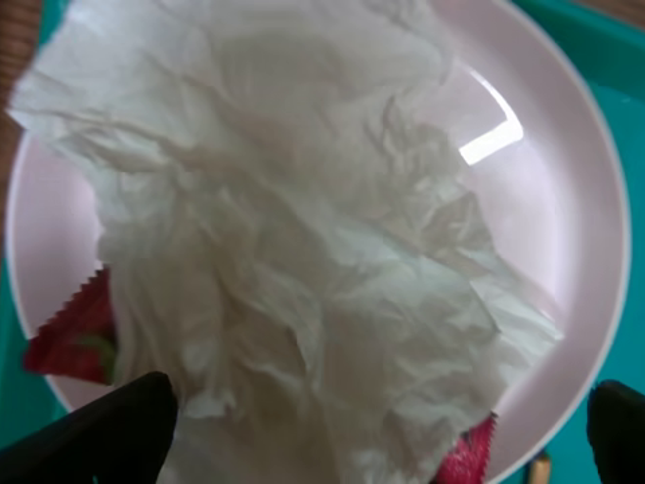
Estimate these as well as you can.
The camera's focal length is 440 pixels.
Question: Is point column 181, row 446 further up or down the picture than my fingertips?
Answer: down

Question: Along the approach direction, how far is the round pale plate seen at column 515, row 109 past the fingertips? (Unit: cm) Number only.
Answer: 7.5

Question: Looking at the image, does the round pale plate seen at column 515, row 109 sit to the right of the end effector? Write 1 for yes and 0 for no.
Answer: 1

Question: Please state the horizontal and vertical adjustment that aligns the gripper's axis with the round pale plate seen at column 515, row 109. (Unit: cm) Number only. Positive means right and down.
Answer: [4.3, -4.9]

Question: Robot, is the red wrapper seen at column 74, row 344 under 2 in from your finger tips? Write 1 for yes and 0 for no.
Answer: 0

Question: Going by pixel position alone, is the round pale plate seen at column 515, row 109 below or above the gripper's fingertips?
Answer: above

